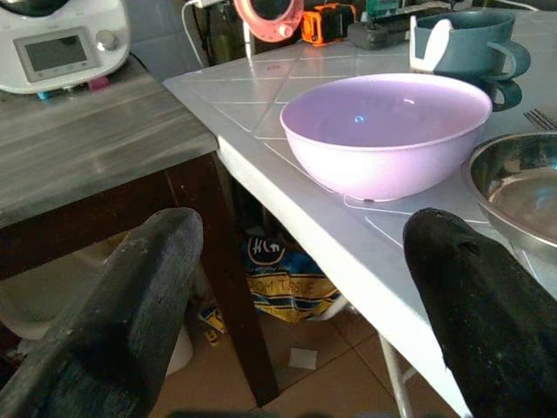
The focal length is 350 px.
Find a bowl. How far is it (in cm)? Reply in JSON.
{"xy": [381, 137], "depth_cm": 28.4}
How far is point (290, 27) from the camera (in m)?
0.667
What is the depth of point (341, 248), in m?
0.223
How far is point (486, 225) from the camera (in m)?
0.216
